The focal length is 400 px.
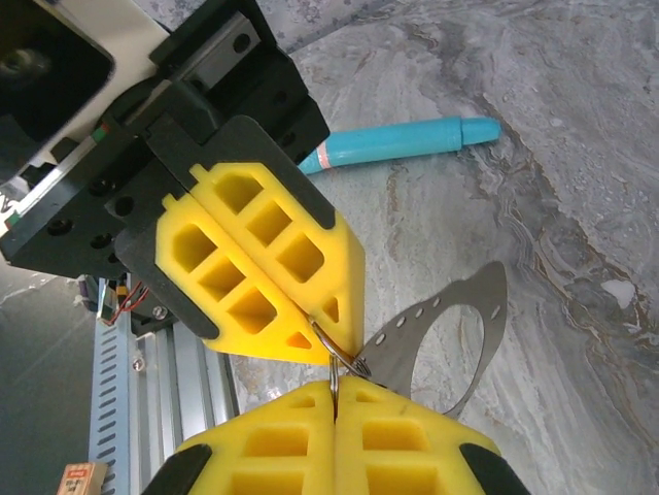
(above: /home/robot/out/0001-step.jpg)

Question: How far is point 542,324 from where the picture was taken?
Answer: About 28.2 centimetres

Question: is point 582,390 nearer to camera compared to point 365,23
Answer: Yes

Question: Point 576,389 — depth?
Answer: About 25.4 centimetres

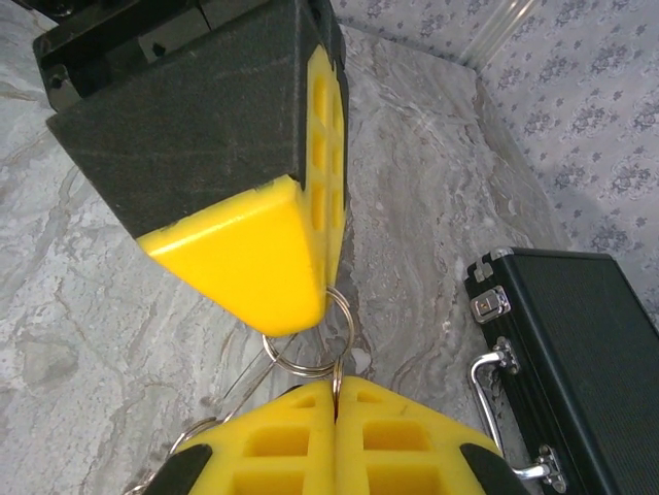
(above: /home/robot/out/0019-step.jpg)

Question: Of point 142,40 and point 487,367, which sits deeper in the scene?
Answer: Point 487,367

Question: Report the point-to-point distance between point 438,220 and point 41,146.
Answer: About 39.6 centimetres

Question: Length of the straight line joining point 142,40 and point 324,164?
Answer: About 4.7 centimetres

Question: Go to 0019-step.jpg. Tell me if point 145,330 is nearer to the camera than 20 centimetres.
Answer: No

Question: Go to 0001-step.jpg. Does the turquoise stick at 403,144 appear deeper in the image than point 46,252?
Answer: Yes

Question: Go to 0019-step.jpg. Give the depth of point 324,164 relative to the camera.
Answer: About 9.2 centimetres

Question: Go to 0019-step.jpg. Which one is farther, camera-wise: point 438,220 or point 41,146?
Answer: Point 438,220

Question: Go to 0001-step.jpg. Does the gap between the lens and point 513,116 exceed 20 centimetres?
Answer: Yes

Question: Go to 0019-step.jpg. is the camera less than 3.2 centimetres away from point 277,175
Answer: No

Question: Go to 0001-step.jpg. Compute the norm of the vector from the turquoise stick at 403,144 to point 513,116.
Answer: About 11.7 centimetres

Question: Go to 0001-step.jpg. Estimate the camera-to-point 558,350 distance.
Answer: About 26.9 centimetres

